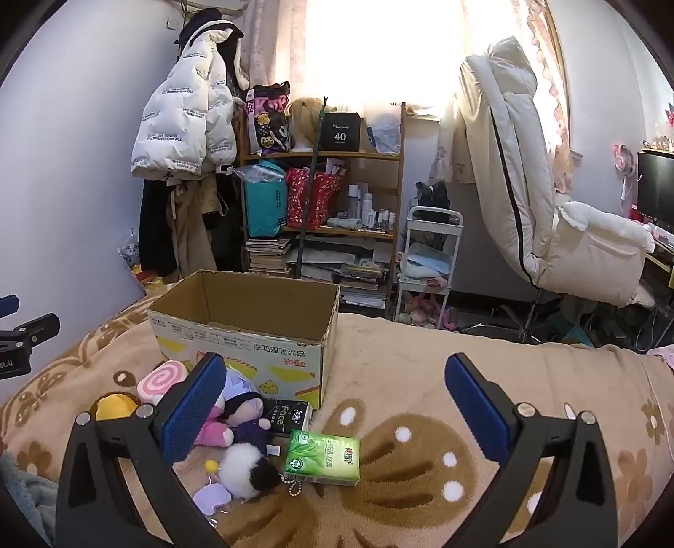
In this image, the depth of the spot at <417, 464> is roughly 22.9 centimeters.
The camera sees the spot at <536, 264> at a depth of 57.0 centimeters.
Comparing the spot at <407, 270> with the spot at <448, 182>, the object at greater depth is the spot at <448, 182>.
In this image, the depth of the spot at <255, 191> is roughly 98.5 centimeters.
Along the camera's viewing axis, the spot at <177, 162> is 71.6 centimeters out.
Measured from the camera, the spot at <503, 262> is 117.4 centimeters away.
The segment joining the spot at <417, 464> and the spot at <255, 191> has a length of 103.4 centimeters.
